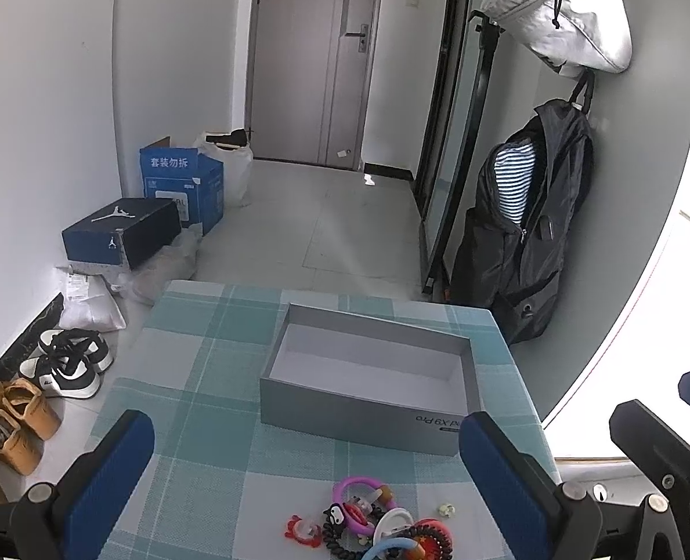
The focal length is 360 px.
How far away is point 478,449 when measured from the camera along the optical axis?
0.090 m

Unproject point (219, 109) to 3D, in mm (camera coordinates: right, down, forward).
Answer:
(-759, -1110, 1996)

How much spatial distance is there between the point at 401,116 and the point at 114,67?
6.049ft

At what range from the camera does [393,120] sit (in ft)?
7.573

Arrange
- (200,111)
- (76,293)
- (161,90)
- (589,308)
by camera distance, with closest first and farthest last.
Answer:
(589,308), (76,293), (161,90), (200,111)

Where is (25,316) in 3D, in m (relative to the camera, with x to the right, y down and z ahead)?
(-0.898, 0.077, 0.710)

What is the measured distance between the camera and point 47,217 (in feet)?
2.523

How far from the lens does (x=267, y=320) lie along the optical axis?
0.397 m

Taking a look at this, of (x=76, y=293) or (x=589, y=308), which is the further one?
(x=76, y=293)

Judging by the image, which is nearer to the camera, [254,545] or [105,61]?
[254,545]

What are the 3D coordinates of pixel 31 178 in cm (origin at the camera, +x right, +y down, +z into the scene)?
(-84.5, -31.5, 67.6)

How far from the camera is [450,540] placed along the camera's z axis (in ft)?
0.684

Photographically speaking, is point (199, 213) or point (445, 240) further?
point (199, 213)

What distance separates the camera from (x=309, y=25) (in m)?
1.971

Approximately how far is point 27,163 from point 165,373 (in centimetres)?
86.5

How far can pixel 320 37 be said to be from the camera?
6.622ft

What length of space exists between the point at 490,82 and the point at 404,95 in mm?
1340

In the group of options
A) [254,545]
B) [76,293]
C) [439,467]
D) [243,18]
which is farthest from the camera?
[243,18]

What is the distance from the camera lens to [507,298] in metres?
0.563

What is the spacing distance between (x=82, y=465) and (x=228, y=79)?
2.490m

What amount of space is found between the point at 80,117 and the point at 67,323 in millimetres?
657

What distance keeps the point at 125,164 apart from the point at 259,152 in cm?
143.4

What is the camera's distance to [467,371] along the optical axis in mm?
313
